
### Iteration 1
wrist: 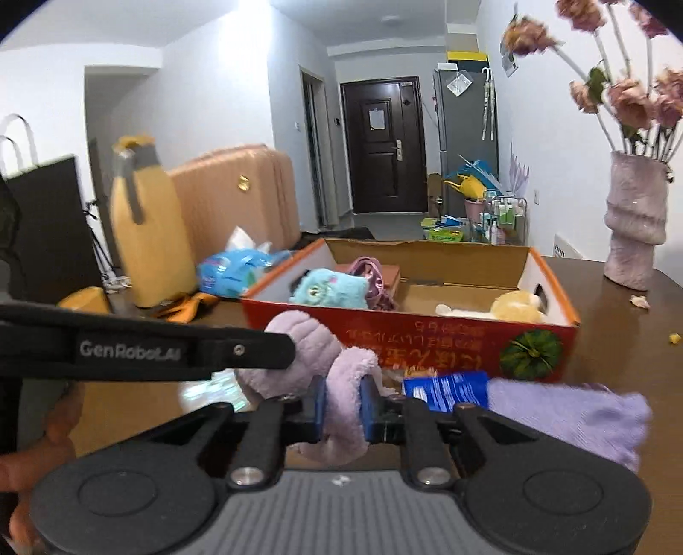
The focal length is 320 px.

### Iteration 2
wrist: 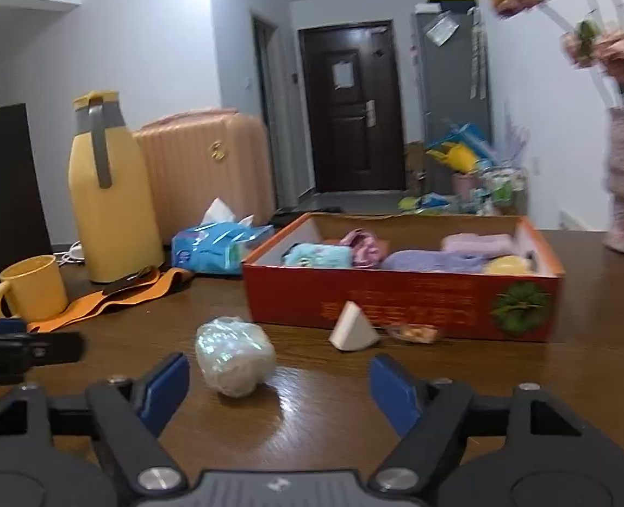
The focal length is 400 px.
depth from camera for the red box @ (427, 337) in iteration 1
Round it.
0.3 metres.
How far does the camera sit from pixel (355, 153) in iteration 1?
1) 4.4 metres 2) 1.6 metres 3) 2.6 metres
1) 4.4 metres
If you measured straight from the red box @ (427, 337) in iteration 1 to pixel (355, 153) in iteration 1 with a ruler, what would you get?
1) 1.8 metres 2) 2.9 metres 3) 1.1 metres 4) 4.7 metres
4) 4.7 metres
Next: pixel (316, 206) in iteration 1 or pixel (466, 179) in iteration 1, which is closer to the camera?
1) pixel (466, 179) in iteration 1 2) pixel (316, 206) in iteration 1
1) pixel (466, 179) in iteration 1
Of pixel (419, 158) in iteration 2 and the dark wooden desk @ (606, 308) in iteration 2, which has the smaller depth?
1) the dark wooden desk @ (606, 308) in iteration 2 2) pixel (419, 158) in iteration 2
1) the dark wooden desk @ (606, 308) in iteration 2
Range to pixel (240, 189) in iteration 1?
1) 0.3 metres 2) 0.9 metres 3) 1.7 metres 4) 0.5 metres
4) 0.5 metres
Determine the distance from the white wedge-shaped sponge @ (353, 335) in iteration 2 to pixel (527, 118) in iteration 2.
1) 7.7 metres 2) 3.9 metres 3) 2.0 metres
3) 2.0 metres
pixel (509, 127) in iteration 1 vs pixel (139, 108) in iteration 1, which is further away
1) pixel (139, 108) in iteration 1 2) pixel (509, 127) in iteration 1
1) pixel (139, 108) in iteration 1
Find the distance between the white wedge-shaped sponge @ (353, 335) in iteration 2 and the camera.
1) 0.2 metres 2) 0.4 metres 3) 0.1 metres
2) 0.4 metres
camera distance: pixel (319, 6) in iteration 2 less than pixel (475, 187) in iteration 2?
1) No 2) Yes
1) No
